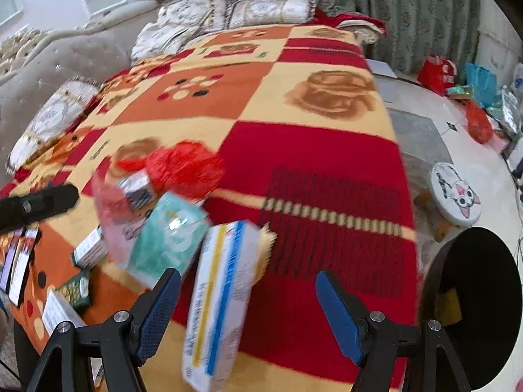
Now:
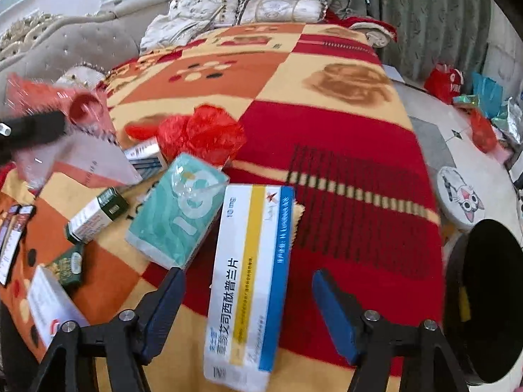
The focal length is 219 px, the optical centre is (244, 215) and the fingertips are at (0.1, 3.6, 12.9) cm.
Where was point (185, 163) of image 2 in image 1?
[168, 203]
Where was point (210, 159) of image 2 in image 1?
[192, 193]
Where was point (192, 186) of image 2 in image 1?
[175, 224]
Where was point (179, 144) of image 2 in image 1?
[165, 178]
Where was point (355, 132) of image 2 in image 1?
[334, 150]
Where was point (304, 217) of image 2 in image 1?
[277, 244]
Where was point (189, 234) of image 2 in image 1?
[176, 265]
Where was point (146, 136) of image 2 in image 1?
[137, 167]
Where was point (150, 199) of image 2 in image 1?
[142, 234]
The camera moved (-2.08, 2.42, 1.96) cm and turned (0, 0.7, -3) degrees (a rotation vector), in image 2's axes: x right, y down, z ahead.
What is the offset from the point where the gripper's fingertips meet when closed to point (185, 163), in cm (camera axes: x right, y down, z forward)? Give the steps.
In image 1: (168, 203)
Lens distortion: small
Corrected for the turn = (168, 203) rotated by (0, -0.7, 3) degrees = (166, 199)
Parallax in y = 199 - 163 = 36 px
Pixels from centre = 199 - 215 = -16 px
Depth = (focal length * move down - pixels from centre * move ahead) / parallax = (219 * 2.42 - (-16) * 1.96) / 36 = (529.98 - (-31.36)) / 36 = 561.34 / 36 = 15.6 cm
Right of the camera ≈ -4.4 cm
Down from the camera ≈ -4.0 cm
From the fingertips = (right, down, depth) - fingertips = (-4.4, -4.0, 15.6) - (0.1, 3.6, 12.9) = (-4.5, -7.6, 2.7) cm
Between the fingers? no
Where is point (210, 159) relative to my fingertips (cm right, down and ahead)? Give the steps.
In image 1: (192, 193)
Lens distortion: small
Corrected for the turn = (192, 193) rotated by (0, -0.7, 3) degrees = (190, 190)
Parallax in y = 190 - 159 = 31 px
Pixels from centre = 190 - 215 = -25 px
Depth = (focal length * move down - pixels from centre * move ahead) / parallax = (219 * 2.42 - (-25) * 1.96) / 31 = (529.98 - (-49)) / 31 = 578.98 / 31 = 18.7 cm
Right of the camera ≈ -3.0 cm
Down from the camera ≈ -5.0 cm
From the fingertips = (right, down, depth) - fingertips = (-3.0, -5.0, 18.7) - (0.1, 3.6, 12.9) = (-3.1, -8.6, 5.8) cm
Between the fingers? no
